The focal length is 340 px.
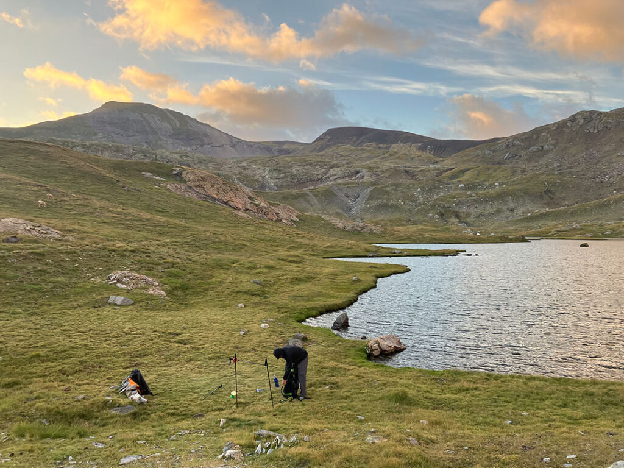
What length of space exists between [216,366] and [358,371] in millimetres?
11828

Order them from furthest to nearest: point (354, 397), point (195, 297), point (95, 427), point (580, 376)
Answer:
point (195, 297) → point (580, 376) → point (354, 397) → point (95, 427)

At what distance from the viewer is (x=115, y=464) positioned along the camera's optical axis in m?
14.3

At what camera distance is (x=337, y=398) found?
22.5 metres

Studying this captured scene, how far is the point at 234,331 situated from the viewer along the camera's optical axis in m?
37.1

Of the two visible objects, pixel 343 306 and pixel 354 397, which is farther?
pixel 343 306

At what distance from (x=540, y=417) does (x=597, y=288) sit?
56.7 m

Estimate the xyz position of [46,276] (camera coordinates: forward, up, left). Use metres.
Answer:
(45.84, -5.75, 36.14)

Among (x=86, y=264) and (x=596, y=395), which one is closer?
(x=596, y=395)

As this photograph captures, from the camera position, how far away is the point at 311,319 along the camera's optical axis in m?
46.6

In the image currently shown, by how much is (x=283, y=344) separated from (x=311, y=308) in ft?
53.3

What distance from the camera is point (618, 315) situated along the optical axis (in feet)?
148

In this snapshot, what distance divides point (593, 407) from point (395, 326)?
2282 centimetres

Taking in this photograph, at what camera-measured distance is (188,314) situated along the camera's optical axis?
42750 mm

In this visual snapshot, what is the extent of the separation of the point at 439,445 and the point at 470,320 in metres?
34.0

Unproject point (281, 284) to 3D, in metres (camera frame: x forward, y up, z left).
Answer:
(63.16, -9.41, 5.65)

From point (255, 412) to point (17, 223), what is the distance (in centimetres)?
6488

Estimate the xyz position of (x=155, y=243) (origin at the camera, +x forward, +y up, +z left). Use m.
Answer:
(74.00, -2.07, 34.28)

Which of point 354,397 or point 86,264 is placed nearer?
point 354,397

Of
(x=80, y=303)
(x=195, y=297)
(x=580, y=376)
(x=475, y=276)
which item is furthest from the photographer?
(x=475, y=276)

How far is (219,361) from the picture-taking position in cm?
2936

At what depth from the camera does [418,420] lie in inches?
753

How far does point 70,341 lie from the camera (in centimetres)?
3014
